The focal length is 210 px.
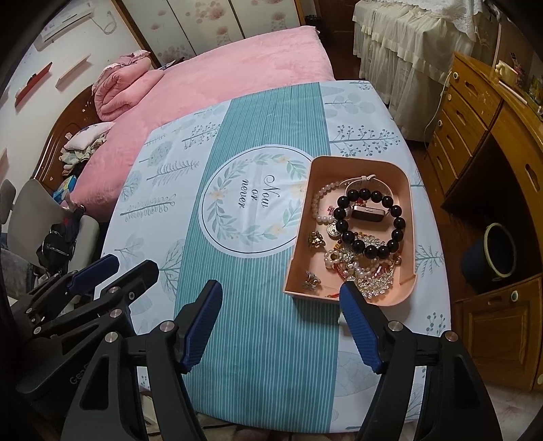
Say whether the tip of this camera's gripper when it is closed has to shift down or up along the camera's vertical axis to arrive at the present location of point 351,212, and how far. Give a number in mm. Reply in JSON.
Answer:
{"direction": "up", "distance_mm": 63}

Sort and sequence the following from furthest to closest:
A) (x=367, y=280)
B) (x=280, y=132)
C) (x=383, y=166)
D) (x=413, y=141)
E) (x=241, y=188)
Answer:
(x=413, y=141), (x=280, y=132), (x=241, y=188), (x=383, y=166), (x=367, y=280)

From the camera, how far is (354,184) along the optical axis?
259mm

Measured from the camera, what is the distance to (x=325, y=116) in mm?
359

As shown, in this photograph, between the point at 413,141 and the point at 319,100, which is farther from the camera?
the point at 413,141

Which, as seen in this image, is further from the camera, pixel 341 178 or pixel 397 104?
pixel 397 104

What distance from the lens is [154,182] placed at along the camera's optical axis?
0.405 meters

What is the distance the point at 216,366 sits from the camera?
0.226 m

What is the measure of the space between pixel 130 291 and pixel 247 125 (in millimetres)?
399

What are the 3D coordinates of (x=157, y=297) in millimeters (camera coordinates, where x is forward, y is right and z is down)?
(286, -202, 105)

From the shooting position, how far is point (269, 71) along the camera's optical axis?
76.0cm

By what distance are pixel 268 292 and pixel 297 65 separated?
0.989m

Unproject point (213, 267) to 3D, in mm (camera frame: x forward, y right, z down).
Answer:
(285, -95, 48)

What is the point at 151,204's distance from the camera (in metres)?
0.376

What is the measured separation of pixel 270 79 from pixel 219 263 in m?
0.829

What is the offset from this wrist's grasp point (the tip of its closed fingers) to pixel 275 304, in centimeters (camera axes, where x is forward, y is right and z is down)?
(11.6, -0.7, 5.0)

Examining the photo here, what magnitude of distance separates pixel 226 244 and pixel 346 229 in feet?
0.547

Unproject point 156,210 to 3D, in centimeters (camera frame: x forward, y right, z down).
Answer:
(36.3, -24.9, -4.7)

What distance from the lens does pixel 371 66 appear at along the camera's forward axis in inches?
42.84

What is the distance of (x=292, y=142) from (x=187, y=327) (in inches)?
13.56

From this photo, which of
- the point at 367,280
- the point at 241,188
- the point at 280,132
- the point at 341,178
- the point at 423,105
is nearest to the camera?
the point at 367,280

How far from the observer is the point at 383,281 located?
0.707ft

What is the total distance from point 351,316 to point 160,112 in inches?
51.43

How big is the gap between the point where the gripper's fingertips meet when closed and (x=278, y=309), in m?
0.126

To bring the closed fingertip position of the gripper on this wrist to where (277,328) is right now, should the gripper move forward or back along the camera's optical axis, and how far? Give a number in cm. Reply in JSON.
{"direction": "forward", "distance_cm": 10.3}

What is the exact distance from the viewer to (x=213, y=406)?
0.659 feet

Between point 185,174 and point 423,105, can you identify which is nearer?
point 185,174
